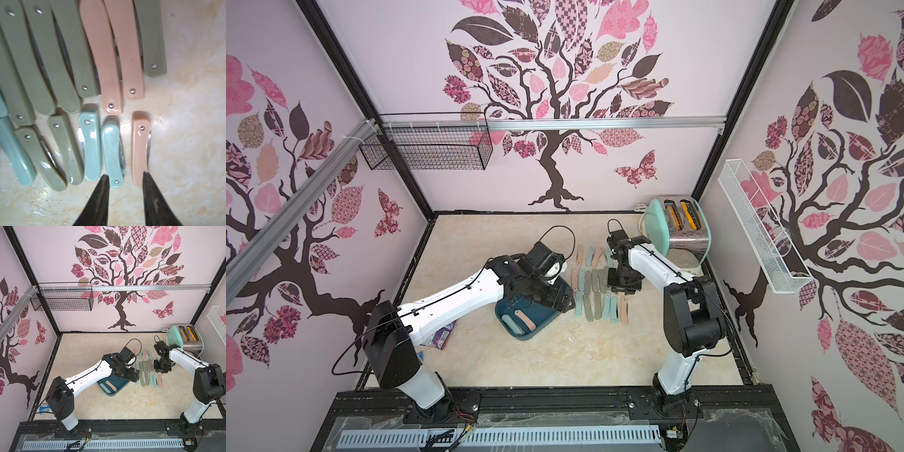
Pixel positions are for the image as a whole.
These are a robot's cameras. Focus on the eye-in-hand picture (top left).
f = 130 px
Is the gripper pointing at the mint bench knife @ column 111, row 153 tightly enough, meaning within 2 centimetres? Answer: Nope.
How far in front of the tool tip does the mint bench knife @ column 111, row 153 sit along the gripper's pointing direction, ignoring sideways offset? Roughly is fine. Answer: 6 centimetres.
